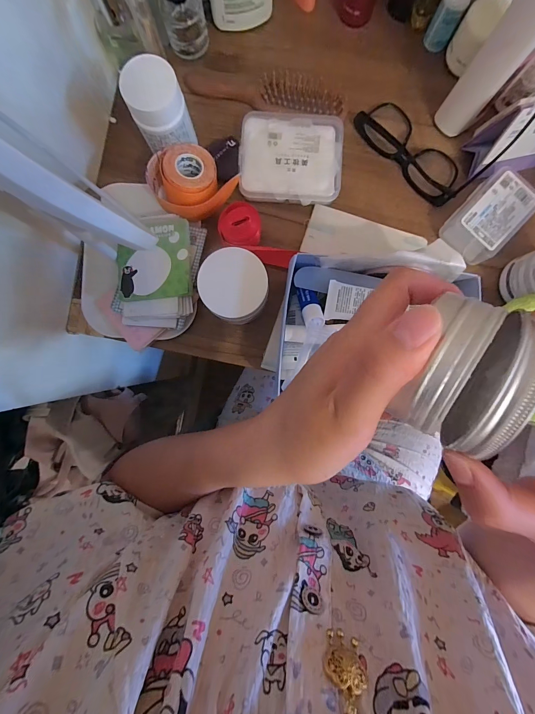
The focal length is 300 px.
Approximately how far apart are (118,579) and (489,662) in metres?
0.226

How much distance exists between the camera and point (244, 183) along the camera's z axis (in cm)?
33.7

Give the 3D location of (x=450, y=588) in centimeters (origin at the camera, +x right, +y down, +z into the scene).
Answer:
(13.6, 17.2, 22.2)

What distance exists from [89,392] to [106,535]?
0.275 metres

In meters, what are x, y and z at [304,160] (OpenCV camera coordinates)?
(0.041, -0.218, 0.331)

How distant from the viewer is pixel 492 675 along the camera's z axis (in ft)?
0.552

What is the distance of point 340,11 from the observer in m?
0.352

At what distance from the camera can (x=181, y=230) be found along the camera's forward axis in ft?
1.058

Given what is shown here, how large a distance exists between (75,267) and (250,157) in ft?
0.792

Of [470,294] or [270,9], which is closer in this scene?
[470,294]

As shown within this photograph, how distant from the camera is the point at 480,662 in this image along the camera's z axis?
176 millimetres

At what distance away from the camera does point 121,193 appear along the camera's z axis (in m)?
0.363

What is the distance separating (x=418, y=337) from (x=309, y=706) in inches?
7.25

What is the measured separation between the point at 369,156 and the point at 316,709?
47.4 centimetres

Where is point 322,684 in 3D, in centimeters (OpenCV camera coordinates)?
(2.8, 16.9, 15.4)

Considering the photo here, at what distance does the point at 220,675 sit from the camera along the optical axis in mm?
154

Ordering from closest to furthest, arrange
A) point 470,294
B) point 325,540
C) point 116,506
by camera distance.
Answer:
1. point 325,540
2. point 116,506
3. point 470,294

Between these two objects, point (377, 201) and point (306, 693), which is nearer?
point (306, 693)

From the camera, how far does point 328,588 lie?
0.204 metres

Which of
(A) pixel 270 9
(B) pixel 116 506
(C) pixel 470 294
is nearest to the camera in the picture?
(B) pixel 116 506

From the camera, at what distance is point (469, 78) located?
0.992 ft

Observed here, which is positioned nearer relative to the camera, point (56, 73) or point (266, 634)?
point (266, 634)

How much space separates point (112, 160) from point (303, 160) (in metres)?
0.233
